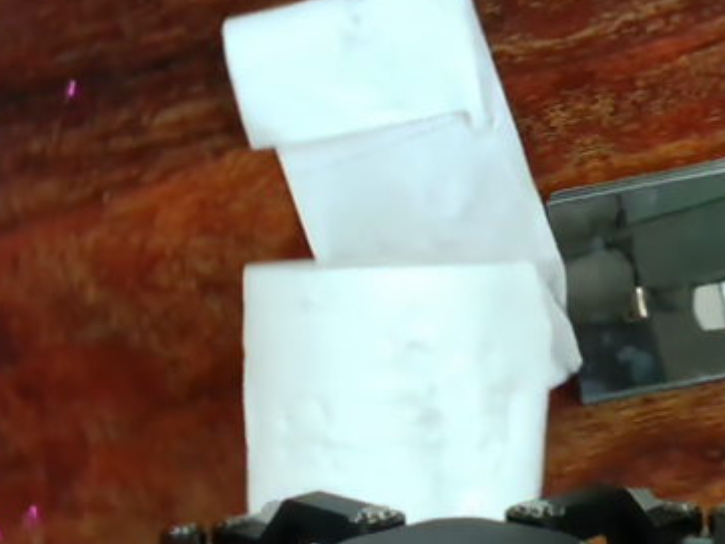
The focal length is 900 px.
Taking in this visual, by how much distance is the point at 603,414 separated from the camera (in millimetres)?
420

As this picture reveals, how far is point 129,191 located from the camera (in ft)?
1.371

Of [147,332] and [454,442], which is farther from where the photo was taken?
[147,332]

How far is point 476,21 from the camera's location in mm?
410

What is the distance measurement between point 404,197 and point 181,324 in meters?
0.115

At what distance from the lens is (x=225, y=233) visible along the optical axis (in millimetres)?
418

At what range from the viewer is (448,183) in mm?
414

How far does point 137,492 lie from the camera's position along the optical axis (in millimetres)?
424

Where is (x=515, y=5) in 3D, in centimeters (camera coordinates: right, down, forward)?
(7.0, -12.3, 41.1)

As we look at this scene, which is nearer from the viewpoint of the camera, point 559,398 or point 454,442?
point 454,442

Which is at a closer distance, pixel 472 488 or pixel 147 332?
pixel 472 488

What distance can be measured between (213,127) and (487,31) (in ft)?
0.431

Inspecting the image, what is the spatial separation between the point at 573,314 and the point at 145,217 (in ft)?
0.652

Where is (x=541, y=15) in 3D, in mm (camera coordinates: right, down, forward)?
(82, -118, 411)

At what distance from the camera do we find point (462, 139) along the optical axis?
16.26 inches

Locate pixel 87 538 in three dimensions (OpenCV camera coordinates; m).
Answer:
(-0.122, 0.120, 0.425)

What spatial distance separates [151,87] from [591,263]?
0.214 meters

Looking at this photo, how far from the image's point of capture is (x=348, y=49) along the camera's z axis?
41.1 cm

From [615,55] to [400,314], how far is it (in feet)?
0.598

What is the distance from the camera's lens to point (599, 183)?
415mm

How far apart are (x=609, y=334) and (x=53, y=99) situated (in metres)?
0.271
